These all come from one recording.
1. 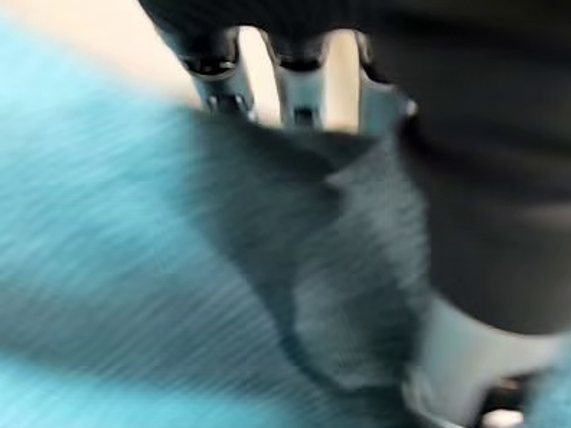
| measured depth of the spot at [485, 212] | 0.060 metres. |
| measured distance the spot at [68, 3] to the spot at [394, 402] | 0.178 metres. |
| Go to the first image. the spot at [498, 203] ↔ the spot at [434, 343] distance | 0.038 metres. |
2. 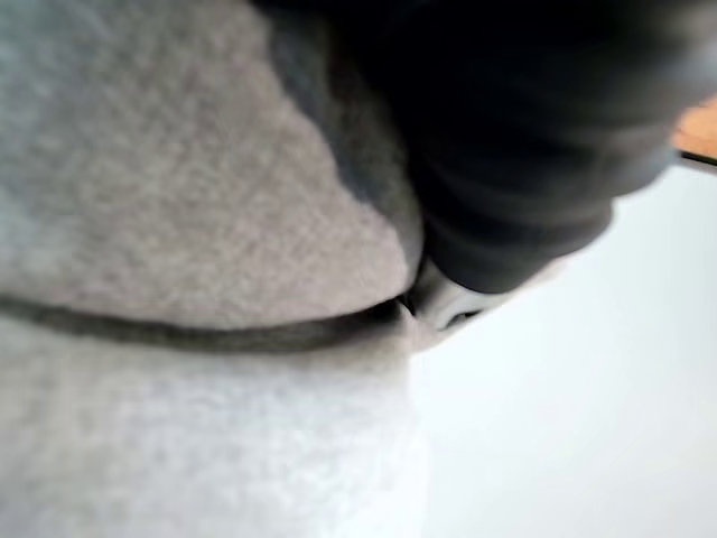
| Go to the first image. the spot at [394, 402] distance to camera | 0.107 metres. |
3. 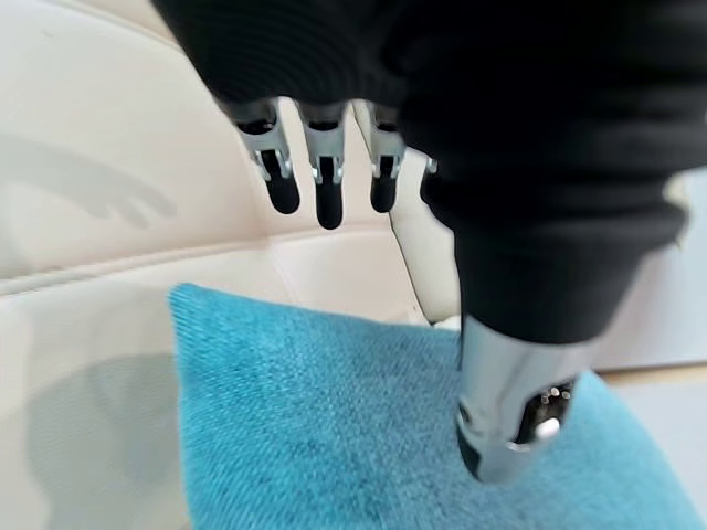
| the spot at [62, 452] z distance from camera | 0.159 metres. |
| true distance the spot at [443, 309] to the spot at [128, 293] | 0.436 metres. |
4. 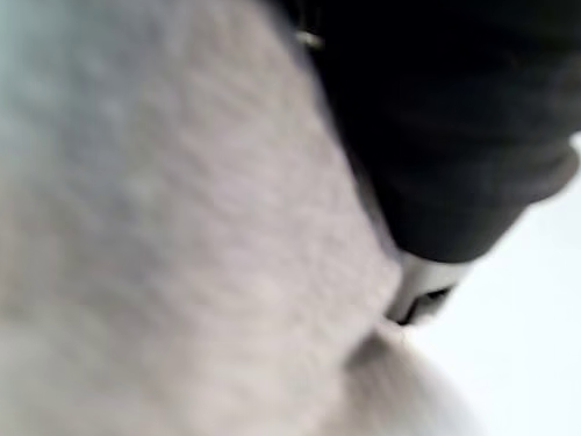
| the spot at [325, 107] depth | 0.068 metres. |
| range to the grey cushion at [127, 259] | 0.045 metres. |
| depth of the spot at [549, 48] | 0.049 metres. |
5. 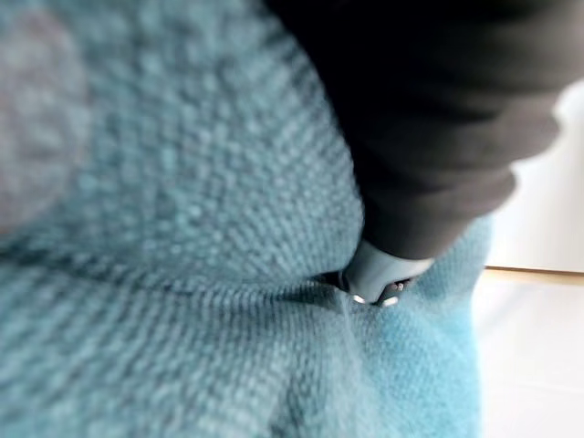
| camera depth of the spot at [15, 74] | 0.035 metres. |
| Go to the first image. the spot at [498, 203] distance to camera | 0.058 metres. |
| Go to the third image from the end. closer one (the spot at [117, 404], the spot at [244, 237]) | The spot at [117, 404]. |
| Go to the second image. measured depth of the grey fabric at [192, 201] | 0.054 metres. |
